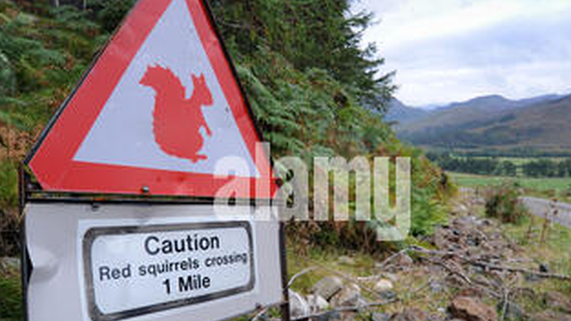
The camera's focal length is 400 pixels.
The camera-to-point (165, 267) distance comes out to 1159 mm.
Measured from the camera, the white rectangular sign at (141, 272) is 1112 mm away.
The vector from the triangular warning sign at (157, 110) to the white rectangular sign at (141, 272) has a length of 468 mm.
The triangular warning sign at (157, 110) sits 1162 mm from the camera.
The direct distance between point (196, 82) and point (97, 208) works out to 492 mm.
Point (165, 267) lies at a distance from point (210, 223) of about 202 mm.
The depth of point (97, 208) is 1040 mm.
